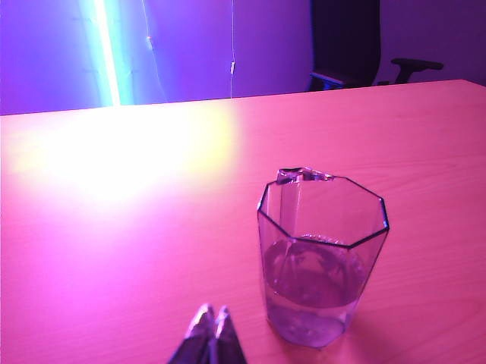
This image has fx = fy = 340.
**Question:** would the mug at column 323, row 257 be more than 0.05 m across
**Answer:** yes

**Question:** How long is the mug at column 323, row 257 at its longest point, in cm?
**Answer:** The longest measurement of the mug at column 323, row 257 is around 12.2 cm.

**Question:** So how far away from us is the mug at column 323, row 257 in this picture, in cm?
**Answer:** Relative to the camera, the mug at column 323, row 257 sits at a depth of 18.8 cm.

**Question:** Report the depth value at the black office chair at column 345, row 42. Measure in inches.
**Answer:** Relative to the camera, the black office chair at column 345, row 42 sits at a depth of 64.5 in.

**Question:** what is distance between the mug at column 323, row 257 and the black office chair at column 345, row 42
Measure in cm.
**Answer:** The distance of the mug at column 323, row 257 from the black office chair at column 345, row 42 is about 166.6 cm.

